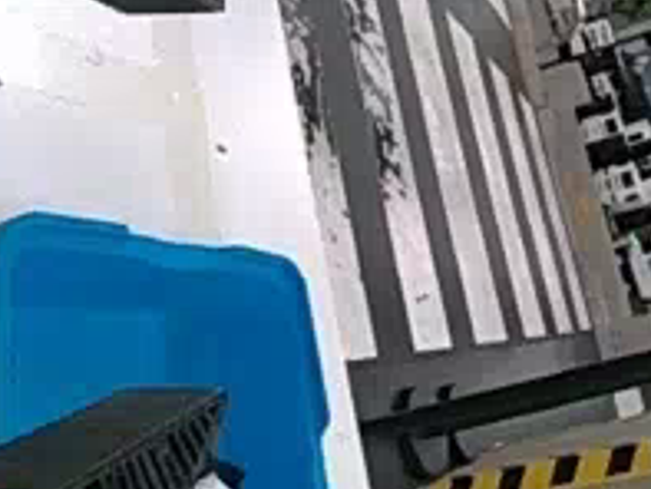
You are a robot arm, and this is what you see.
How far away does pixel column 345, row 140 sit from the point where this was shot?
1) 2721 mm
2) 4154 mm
1
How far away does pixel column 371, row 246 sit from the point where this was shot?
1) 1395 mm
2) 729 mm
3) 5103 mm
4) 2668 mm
4
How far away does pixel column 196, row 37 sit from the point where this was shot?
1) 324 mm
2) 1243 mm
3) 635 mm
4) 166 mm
3
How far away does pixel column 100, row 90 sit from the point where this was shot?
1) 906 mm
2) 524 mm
2
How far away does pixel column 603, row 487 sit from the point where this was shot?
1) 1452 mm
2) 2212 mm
2
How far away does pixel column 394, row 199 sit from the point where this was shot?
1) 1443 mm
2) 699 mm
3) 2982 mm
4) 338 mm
3
